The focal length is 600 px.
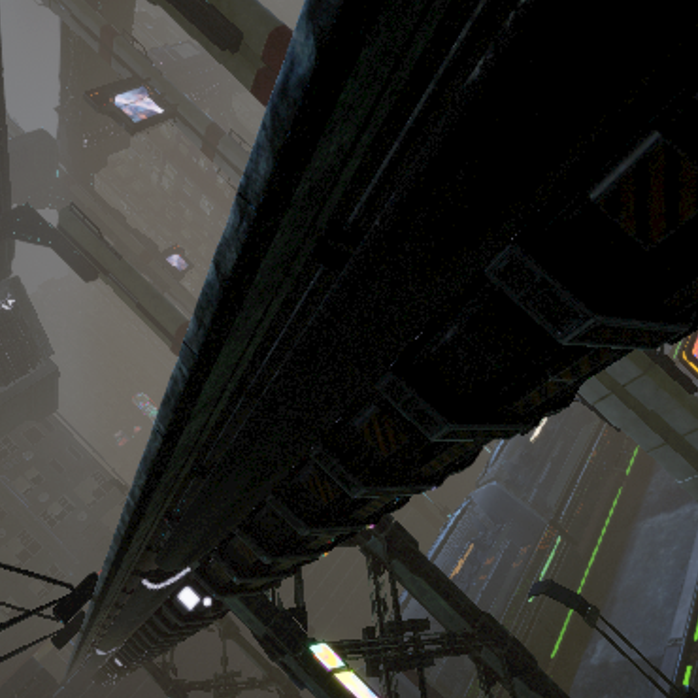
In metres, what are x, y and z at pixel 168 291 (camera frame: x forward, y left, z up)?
(47.92, 14.25, 4.76)

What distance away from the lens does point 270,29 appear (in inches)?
594

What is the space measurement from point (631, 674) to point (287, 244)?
2160 cm

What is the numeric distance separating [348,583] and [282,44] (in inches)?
1279

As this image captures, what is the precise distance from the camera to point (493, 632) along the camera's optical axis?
452 inches

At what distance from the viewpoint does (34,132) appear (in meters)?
44.4

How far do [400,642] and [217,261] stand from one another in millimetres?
9856

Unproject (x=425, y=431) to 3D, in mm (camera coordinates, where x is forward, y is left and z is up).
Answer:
(3985, -502, -519)

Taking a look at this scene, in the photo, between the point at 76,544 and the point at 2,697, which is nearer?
the point at 2,697

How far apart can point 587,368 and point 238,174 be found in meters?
34.2

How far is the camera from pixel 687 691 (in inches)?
483

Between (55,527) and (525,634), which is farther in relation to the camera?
(55,527)

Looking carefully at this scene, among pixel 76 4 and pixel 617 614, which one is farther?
pixel 76 4

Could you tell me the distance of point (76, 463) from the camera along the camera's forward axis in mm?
46669

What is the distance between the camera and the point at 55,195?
156 ft

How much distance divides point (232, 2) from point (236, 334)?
1440cm

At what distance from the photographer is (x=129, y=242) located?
47585 millimetres

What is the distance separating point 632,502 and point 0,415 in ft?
118

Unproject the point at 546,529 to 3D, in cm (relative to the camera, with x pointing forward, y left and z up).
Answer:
(2447, -787, -707)

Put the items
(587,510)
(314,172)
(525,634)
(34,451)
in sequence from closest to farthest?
(314,172)
(525,634)
(587,510)
(34,451)

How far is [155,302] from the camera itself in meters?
27.8

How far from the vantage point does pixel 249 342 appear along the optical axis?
4.74 metres

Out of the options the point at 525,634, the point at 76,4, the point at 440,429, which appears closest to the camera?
the point at 440,429
